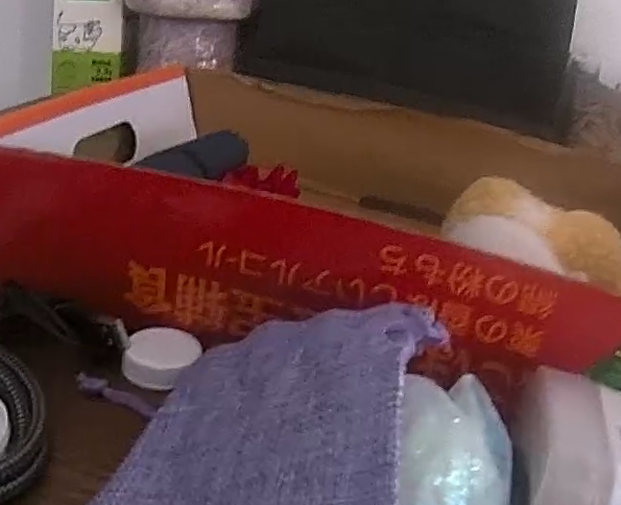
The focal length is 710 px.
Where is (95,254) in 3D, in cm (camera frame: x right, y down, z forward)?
(-8.2, -0.1, 26.8)

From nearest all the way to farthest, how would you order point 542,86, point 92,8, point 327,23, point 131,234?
point 131,234, point 542,86, point 327,23, point 92,8

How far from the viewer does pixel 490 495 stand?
0.165 metres

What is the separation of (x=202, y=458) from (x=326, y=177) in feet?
1.004

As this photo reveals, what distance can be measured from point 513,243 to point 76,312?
7.18 inches

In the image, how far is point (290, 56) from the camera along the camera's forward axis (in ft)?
1.982

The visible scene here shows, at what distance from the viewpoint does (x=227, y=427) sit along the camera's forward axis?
0.194 metres

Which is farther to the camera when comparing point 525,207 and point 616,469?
point 525,207

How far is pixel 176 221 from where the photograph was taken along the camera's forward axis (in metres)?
0.251

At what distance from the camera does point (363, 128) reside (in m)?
0.454

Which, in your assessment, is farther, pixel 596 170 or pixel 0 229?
pixel 596 170

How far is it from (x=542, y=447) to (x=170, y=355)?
5.29 inches

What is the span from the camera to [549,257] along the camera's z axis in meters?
0.301

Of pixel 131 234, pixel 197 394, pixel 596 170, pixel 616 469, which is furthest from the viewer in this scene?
pixel 596 170

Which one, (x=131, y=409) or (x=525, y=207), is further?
(x=525, y=207)

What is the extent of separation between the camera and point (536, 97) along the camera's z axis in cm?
54.6

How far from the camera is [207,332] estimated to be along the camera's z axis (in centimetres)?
26.6

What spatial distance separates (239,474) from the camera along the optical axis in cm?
17.3

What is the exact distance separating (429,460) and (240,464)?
0.049 m

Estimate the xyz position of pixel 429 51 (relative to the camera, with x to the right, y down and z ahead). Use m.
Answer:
(0.099, -0.167, 0.567)

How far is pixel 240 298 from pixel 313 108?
0.232 meters

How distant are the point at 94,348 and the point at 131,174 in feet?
0.215

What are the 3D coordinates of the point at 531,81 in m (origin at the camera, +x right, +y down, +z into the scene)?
(0.176, -0.142, 0.543)
